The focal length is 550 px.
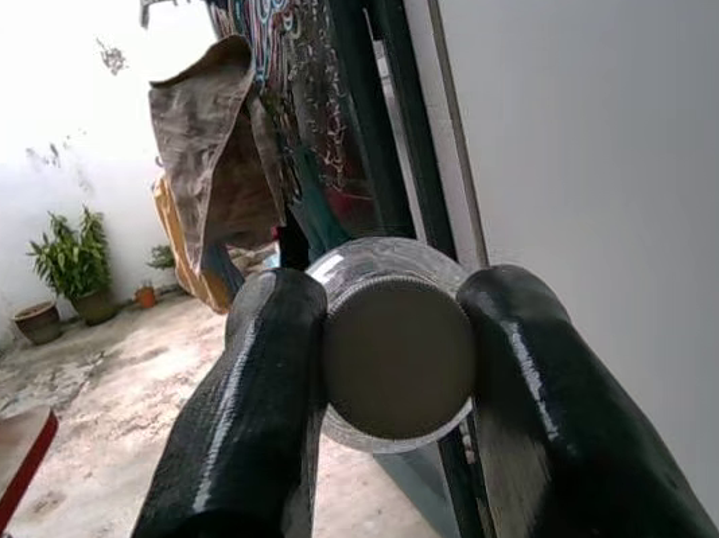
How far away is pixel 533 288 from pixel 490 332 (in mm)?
12

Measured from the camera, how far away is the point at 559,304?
0.09 meters

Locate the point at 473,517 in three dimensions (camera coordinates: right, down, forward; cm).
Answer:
(22.2, 48.5, 106.6)

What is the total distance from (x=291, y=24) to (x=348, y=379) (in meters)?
0.99

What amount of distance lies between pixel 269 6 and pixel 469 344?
3.436 ft

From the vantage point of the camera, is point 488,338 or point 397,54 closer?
point 488,338

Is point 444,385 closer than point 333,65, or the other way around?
point 444,385

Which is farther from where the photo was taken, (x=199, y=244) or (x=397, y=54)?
(x=199, y=244)

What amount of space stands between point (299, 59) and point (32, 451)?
738 millimetres

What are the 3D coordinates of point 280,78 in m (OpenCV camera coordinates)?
(-0.145, -0.352, 1.013)

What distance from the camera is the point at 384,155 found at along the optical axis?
0.87 m

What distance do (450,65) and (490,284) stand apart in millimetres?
730

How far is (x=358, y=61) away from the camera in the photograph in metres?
0.83

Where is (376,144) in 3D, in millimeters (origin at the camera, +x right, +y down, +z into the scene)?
(27, -196, 866)

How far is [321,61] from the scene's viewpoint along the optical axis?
0.93 metres

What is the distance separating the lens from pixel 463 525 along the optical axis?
42.09 inches

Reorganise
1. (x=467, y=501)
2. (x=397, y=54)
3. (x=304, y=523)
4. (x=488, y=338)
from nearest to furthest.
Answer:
(x=304, y=523), (x=488, y=338), (x=397, y=54), (x=467, y=501)

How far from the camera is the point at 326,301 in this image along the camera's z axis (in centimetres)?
9.6

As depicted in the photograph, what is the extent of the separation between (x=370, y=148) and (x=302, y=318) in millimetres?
804

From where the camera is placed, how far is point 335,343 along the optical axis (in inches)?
3.50

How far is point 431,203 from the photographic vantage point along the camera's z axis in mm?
875

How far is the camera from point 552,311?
0.269 feet

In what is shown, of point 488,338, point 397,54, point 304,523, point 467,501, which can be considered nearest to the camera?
point 304,523
